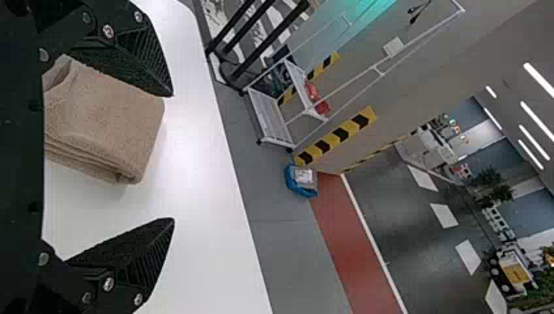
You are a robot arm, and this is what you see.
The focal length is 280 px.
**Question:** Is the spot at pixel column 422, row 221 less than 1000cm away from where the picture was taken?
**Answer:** yes

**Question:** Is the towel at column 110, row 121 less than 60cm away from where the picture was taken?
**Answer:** yes

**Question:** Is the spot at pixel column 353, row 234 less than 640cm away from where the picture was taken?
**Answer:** yes

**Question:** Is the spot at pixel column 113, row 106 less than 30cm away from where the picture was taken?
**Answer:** no

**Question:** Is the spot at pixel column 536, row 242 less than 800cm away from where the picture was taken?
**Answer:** no

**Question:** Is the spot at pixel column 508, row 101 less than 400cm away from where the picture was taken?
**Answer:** no

